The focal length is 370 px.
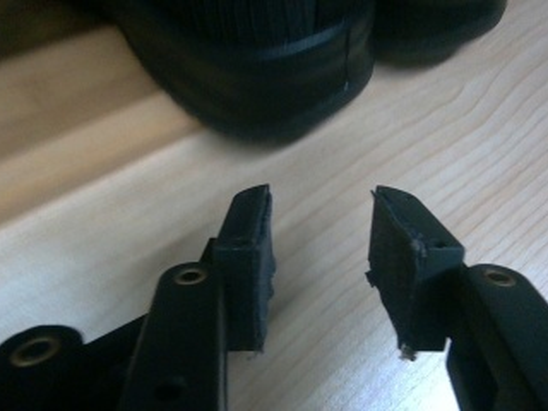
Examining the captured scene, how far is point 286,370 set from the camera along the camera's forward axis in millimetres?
130

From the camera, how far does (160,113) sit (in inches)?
6.32

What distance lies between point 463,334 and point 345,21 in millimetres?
102

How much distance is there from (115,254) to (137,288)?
0.055ft

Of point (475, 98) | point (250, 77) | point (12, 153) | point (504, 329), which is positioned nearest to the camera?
point (504, 329)

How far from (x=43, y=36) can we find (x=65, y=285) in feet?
0.408

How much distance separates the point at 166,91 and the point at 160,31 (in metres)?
0.036

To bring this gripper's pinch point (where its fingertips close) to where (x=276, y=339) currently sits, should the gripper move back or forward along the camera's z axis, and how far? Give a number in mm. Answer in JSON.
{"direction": "forward", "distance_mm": 21}

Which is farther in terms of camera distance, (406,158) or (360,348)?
(406,158)

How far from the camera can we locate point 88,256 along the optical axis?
14.5cm

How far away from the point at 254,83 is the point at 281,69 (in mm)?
10

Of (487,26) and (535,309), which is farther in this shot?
(487,26)

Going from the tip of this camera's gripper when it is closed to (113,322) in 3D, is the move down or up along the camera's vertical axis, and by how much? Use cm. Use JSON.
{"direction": "down", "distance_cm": 3.4}

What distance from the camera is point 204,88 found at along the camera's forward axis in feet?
0.455

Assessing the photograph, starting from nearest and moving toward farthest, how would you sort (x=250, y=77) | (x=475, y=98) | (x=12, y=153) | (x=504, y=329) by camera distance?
(x=504, y=329) → (x=250, y=77) → (x=12, y=153) → (x=475, y=98)

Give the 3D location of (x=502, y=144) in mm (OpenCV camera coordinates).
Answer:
(110, -29, 174)

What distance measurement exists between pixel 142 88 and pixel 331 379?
14.7 cm

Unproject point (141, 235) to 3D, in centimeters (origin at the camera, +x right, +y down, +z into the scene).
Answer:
(-5.2, 1.2, 14.9)

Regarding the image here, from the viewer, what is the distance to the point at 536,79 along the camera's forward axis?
7.56 inches

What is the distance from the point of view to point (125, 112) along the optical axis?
16.0 cm

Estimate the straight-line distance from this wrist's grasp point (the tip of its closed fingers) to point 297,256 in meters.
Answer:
0.037

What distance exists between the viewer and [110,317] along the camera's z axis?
0.445 feet

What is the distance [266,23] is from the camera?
4.55 inches

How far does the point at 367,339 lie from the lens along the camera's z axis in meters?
0.135

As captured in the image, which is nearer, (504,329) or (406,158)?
(504,329)

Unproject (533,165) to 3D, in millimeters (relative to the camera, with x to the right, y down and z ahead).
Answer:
(122, -19, 169)

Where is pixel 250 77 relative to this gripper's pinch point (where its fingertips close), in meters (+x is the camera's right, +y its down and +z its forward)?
(-0.022, -0.050, 0.012)
